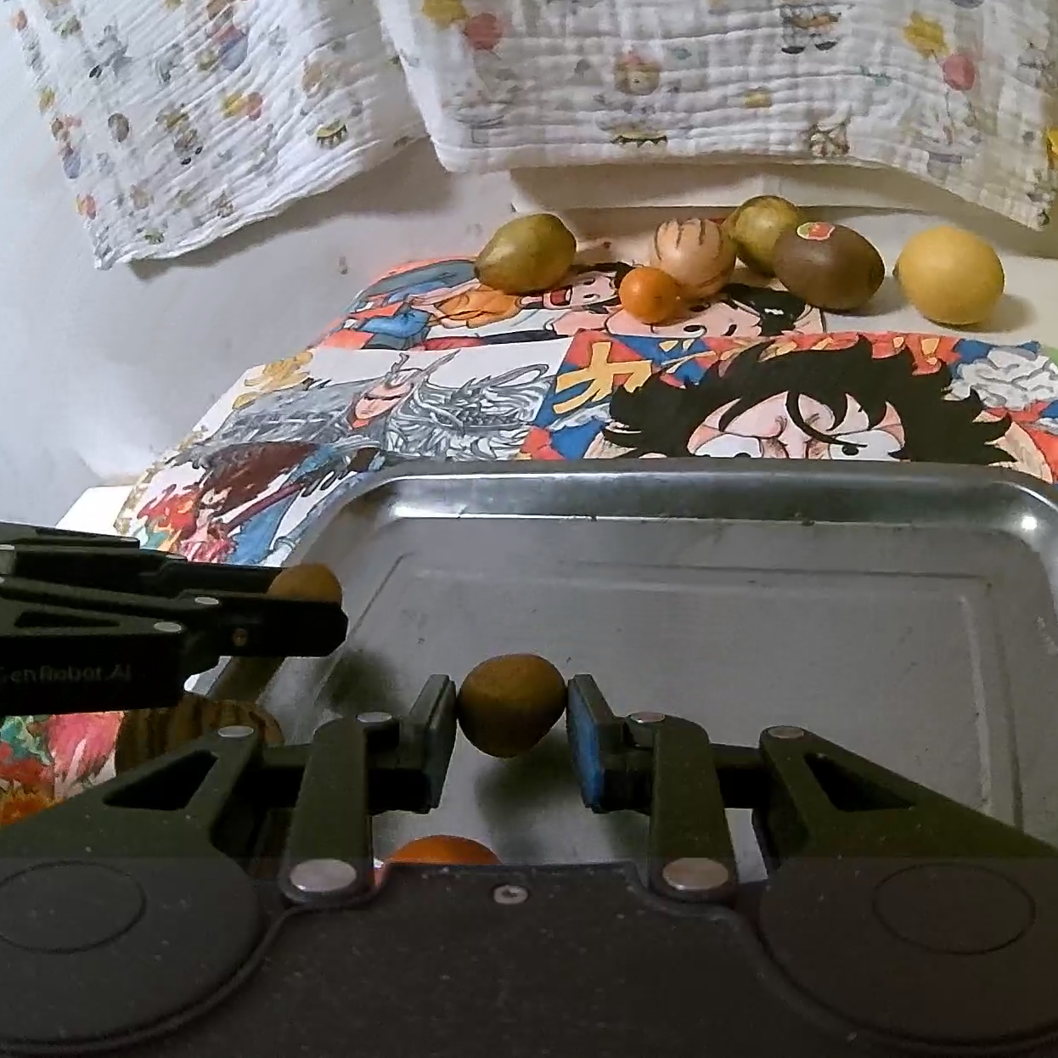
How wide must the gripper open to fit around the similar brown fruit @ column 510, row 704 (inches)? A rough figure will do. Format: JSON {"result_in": 1}
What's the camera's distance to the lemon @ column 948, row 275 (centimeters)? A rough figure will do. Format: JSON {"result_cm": 25}
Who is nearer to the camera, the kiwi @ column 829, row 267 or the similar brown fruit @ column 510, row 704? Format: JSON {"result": "similar brown fruit"}
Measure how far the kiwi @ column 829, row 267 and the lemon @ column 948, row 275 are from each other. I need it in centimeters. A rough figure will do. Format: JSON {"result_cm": 7}
